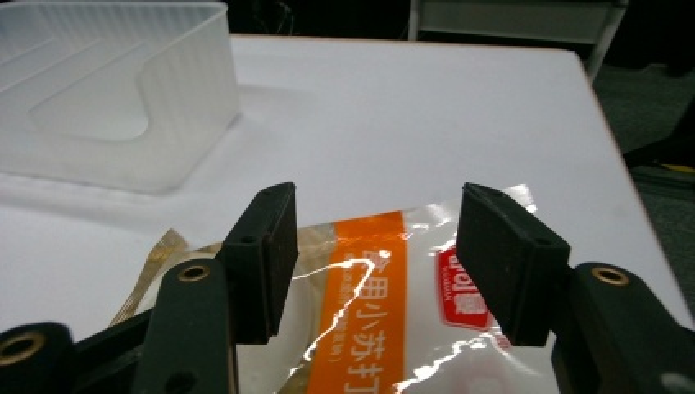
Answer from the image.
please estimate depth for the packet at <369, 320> It's about 14.5 centimetres away.
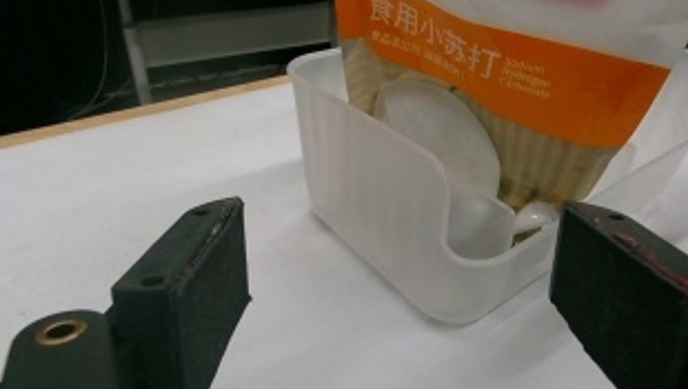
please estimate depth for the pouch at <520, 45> It's about 18.2 centimetres away.
